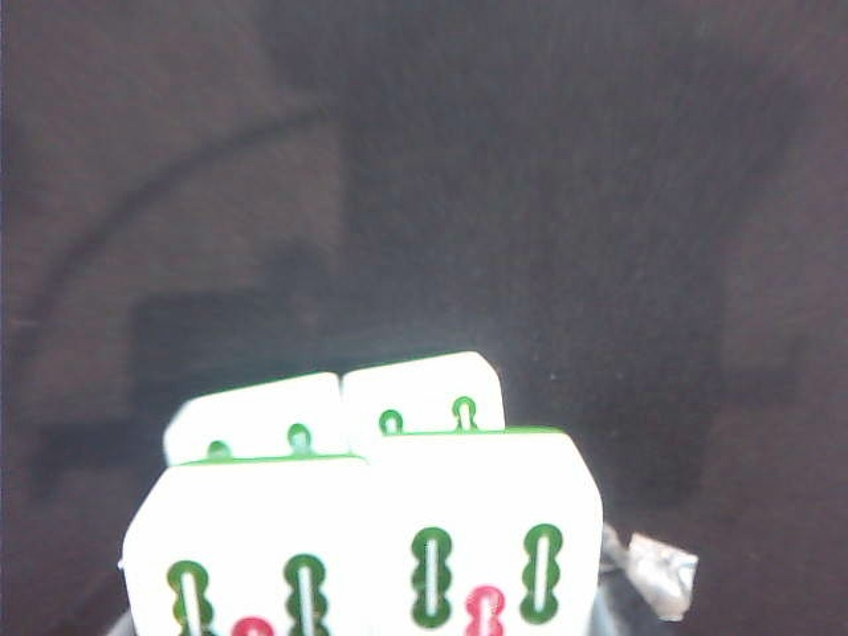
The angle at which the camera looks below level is 77°.
